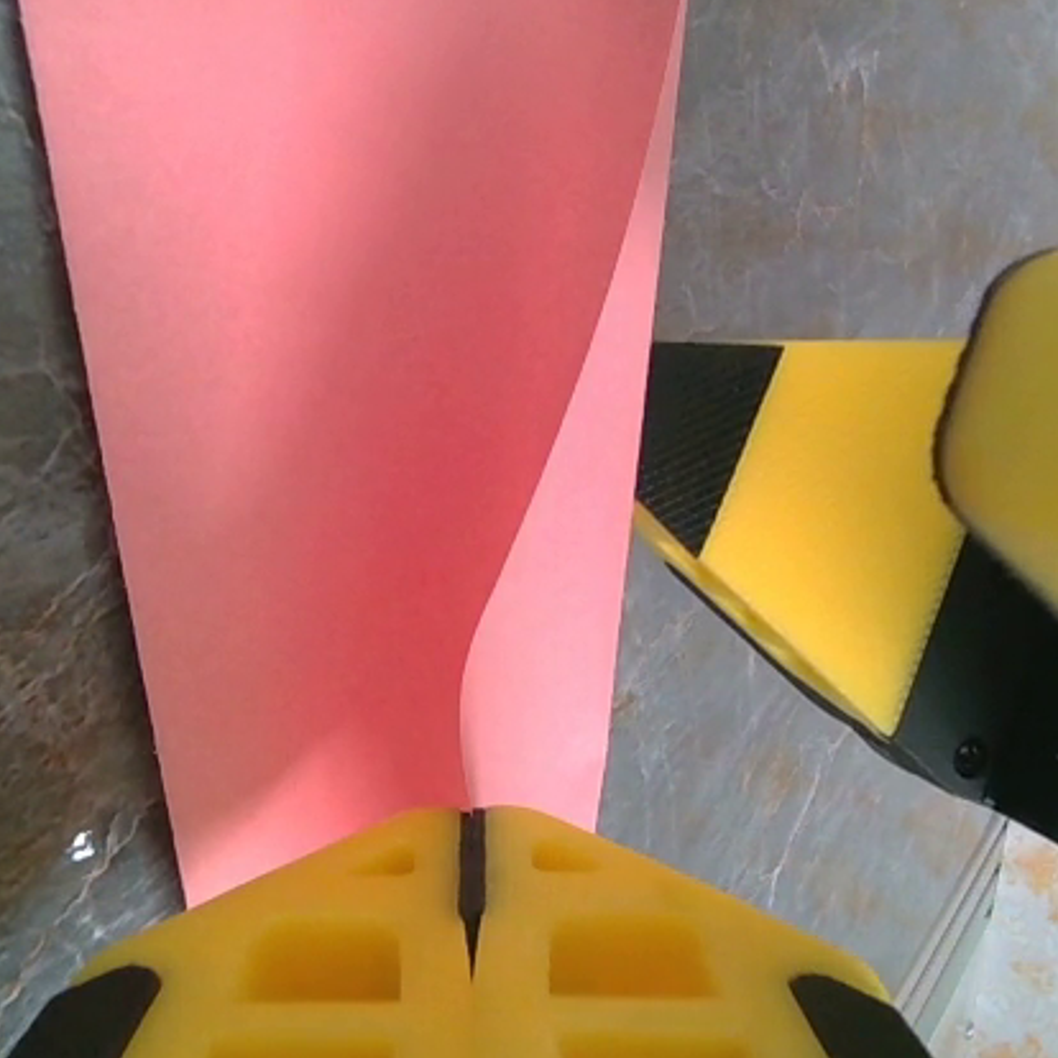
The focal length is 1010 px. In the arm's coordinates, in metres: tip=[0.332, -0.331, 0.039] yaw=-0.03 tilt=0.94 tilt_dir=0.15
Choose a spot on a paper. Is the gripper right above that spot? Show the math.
Paper: pixel (359, 185)
Spot straight below the gripper: (316, 785)
Gap right in the picture ≈ 0.013 m
Gap up in the picture ≈ 0.060 m
Picture right, in the arm's axes = (cos(yaw), sin(yaw)) = (cos(-0.03), sin(-0.03)) = (1.000, -0.030)
Picture up, in the arm's axes = (-sin(yaw), cos(yaw)) = (0.030, 1.000)
Move = gap right * picture right + gap up * picture up = 0.013 * (1.000, -0.030) + 0.060 * (0.030, 1.000) = (0.015, 0.060) m
Goal = tip + move = (0.332, -0.331) + (0.015, 0.060) = (0.347, -0.271) m
Distance to move = sqrt(0.015^2 + 0.060^2) = 0.062 m
Lined up (within 0.02 m)? 0.062 >= 0.02, so no
